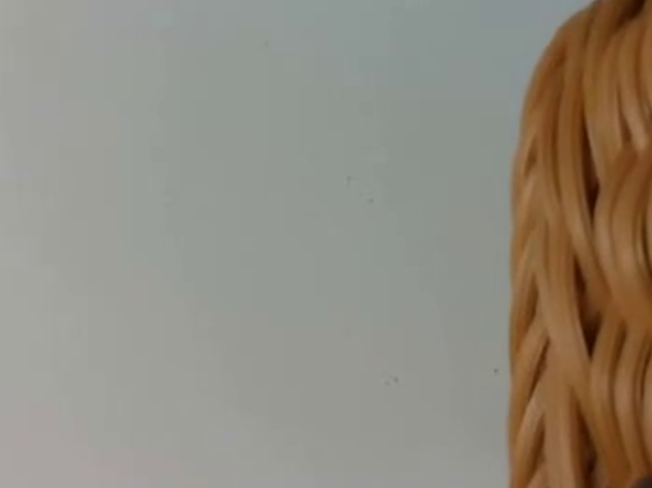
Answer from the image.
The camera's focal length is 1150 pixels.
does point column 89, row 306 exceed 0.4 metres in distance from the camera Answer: nope
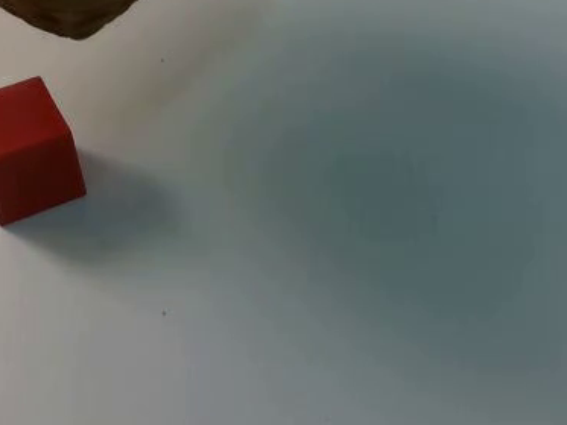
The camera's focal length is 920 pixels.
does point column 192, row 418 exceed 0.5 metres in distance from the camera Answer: nope
